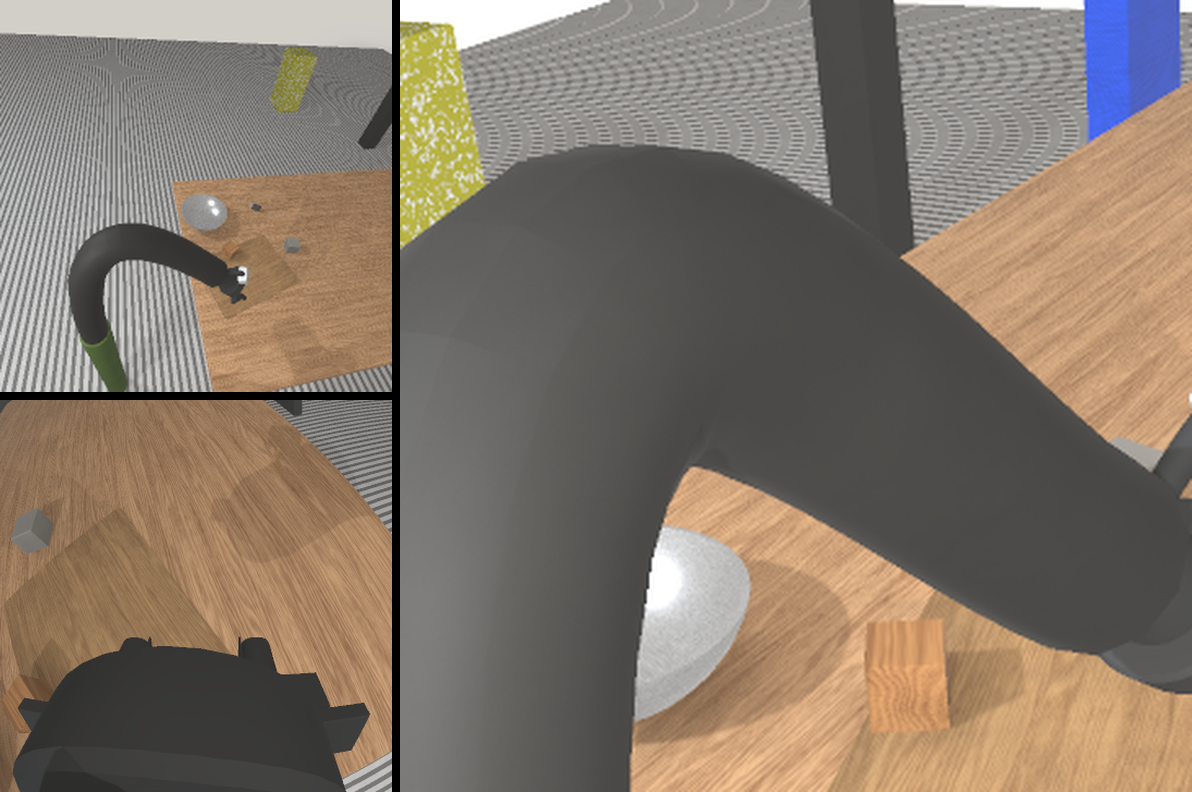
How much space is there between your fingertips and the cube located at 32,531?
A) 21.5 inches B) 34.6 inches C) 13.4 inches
C) 13.4 inches
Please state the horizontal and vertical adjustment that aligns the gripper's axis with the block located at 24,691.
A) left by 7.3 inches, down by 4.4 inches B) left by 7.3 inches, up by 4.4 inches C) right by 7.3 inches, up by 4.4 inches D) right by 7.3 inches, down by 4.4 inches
A) left by 7.3 inches, down by 4.4 inches
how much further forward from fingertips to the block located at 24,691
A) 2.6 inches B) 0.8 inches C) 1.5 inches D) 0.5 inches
A) 2.6 inches
